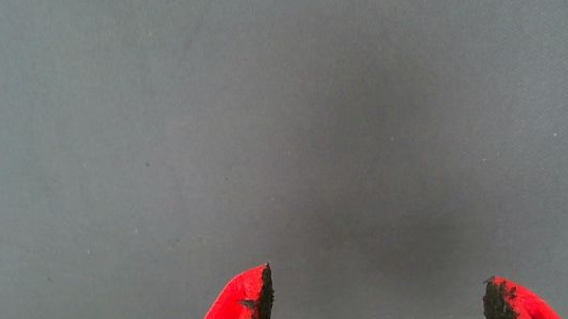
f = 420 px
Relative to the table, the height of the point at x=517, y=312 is 11.0 cm.
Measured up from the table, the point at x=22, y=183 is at 0.0 cm.
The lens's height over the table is 17.8 cm.
